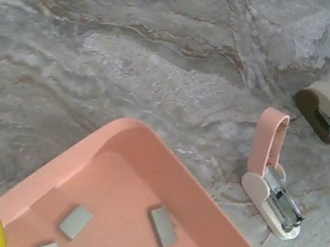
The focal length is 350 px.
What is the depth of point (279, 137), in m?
0.272
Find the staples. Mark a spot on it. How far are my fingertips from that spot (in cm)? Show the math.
Where the fingertips would meet: pixel (167, 237), depth ≈ 9.3 cm
Staples: pixel (163, 226), depth ≈ 24.3 cm
Forward = object depth − fingertip depth = 24.3 − 9.3 = 15.0 cm
Right of the fingertips ≈ -0.1 cm
Down from the fingertips ≈ 4.9 cm
Distance = √(forward² + right² + down²) = √(15.0² + (-0.1)² + 4.9²) = 15.8 cm
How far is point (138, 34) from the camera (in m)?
0.323
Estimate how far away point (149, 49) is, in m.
0.321
